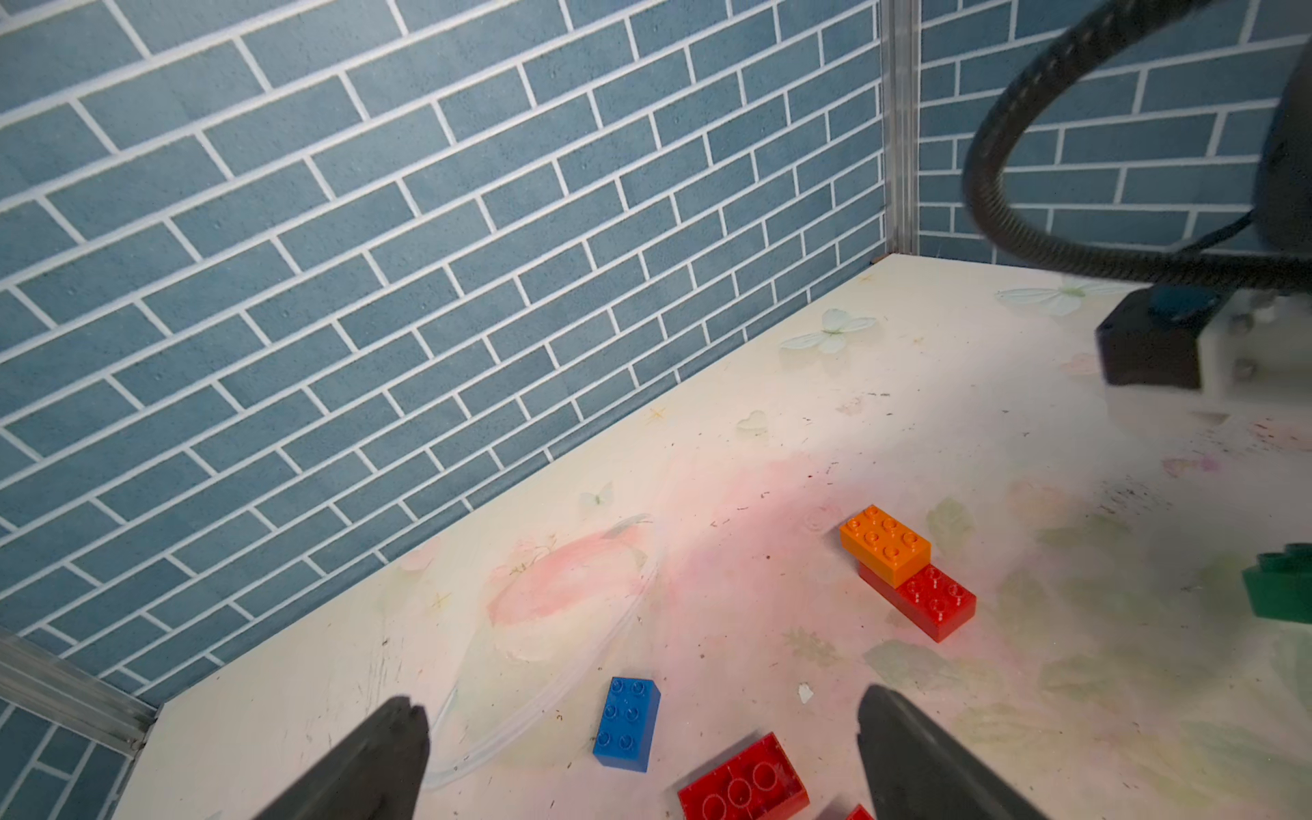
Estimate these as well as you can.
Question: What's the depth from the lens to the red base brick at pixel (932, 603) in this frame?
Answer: The depth is 28.6 cm.

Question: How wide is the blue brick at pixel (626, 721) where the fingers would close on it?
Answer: Around 3.6 cm, I'd say.

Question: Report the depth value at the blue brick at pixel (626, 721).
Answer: 30.0 cm from the camera.

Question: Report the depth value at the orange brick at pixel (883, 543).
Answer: I'd say 30.5 cm.

